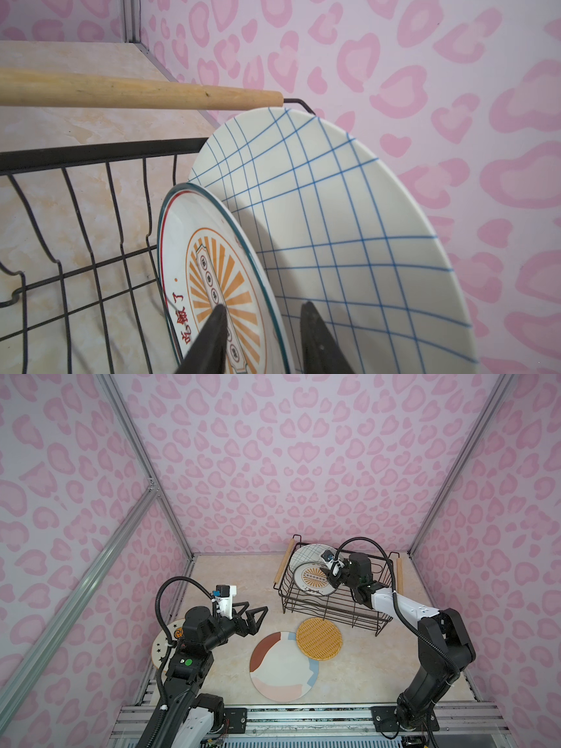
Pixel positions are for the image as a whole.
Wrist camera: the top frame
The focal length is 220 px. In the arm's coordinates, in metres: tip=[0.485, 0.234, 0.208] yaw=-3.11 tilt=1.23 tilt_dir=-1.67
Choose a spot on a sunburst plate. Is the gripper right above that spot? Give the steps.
Sunburst plate: pixel (212, 265)
Spot straight below the gripper: (195, 368)
Offset right in the picture ≈ -0.013 m (measured in the arm's xy plane; from this camera angle, the point appears right of the landing spot)
Offset up in the picture ≈ 0.054 m
Picture right, in the arm's axes = (cos(yaw), sin(yaw)) = (cos(-3.11), sin(-3.11)) = (-1.000, -0.032)
Picture up, in the arm's axes = (-sin(yaw), cos(yaw)) = (0.032, -1.000)
Move = offset right * picture right + offset up * picture up = -0.013 * (-1.000, -0.032) + 0.054 * (0.032, -1.000) = (0.015, -0.054) m
Target = tip + move = (0.485, 0.234) + (0.015, -0.054) = (0.500, 0.180) m
Length of the move = sqrt(0.015^2 + (-0.054)^2) = 0.056 m
Lined up (within 0.02 m)? 0.056 >= 0.02, so no
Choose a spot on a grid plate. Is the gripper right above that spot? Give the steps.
Grid plate: pixel (342, 231)
Spot straight below the gripper: (195, 368)
Offset right in the picture ≈ 0.040 m
Offset up in the picture ≈ 0.038 m
Picture right, in the arm's axes = (cos(yaw), sin(yaw)) = (cos(-3.11), sin(-3.11)) = (-1.000, -0.032)
Picture up, in the arm's axes = (-sin(yaw), cos(yaw)) = (0.032, -1.000)
Move = offset right * picture right + offset up * picture up = 0.040 * (-1.000, -0.032) + 0.038 * (0.032, -1.000) = (-0.039, -0.039) m
Target = tip + move = (0.485, 0.234) + (-0.039, -0.039) = (0.446, 0.195) m
Length of the move = sqrt((-0.039)^2 + (-0.039)^2) = 0.055 m
Lined up (within 0.02 m)? 0.055 >= 0.02, so no
